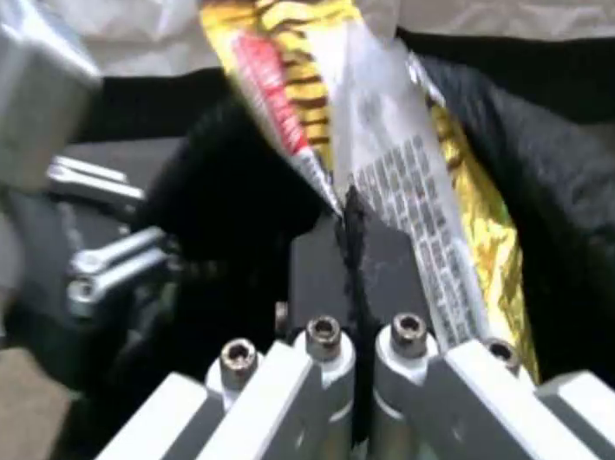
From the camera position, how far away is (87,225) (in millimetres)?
189

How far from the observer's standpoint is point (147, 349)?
186 millimetres

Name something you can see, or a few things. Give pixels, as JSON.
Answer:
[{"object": "wrapper", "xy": [369, 165]}]

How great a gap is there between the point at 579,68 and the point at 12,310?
86.6cm

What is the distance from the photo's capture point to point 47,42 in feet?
0.47

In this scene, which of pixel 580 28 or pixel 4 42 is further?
pixel 580 28

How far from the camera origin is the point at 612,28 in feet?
2.27

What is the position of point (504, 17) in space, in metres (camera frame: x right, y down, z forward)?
(0.302, -0.245, 0.650)

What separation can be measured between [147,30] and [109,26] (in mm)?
48

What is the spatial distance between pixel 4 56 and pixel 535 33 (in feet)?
2.40

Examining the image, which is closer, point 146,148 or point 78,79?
point 78,79

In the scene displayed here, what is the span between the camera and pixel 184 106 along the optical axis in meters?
0.63

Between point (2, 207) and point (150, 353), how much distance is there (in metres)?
0.07

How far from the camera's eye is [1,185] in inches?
6.12

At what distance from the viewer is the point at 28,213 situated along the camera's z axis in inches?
6.46

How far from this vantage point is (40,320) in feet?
0.53

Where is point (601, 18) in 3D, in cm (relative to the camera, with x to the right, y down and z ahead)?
(47.0, -25.4, 67.8)
